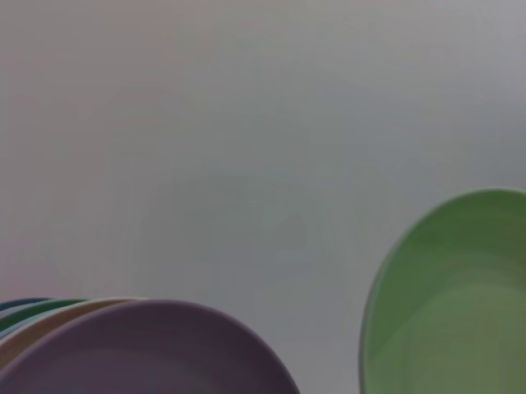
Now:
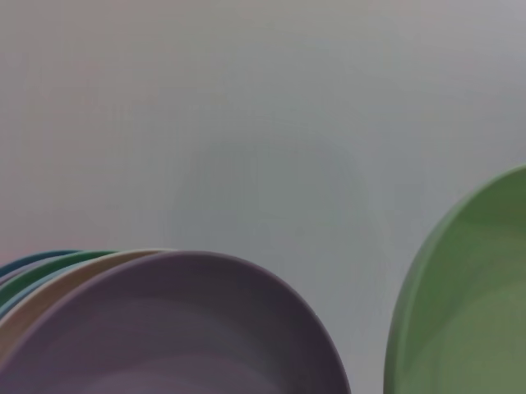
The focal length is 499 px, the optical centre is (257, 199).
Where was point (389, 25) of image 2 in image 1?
[345, 66]
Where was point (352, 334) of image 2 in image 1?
[321, 369]
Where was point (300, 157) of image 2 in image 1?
[263, 195]
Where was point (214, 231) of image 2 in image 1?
[180, 272]
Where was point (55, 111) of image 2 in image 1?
[17, 160]
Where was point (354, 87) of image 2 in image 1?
[313, 126]
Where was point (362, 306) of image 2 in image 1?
[330, 340]
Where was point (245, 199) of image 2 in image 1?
[210, 238]
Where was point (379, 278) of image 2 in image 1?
[345, 311]
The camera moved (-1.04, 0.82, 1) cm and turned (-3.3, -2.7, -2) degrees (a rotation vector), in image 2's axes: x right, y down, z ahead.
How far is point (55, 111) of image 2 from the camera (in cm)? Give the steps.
Same point in image 1: (17, 160)
Lens distortion: small
Corrected for the turn = (17, 160) rotated by (3.3, 2.7, 2) degrees = (46, 124)
Parallax in y = 124 − 111 = 13 px
Pixels from centre = 124 − 199 = -75 px
Depth = (focal length × move down − pixels from centre × move ahead) / parallax = (499 × 0.82 − (-75) × 1) / 13 = (409.18 − (-75)) / 13 = 484.18 / 13 = 37.2 cm
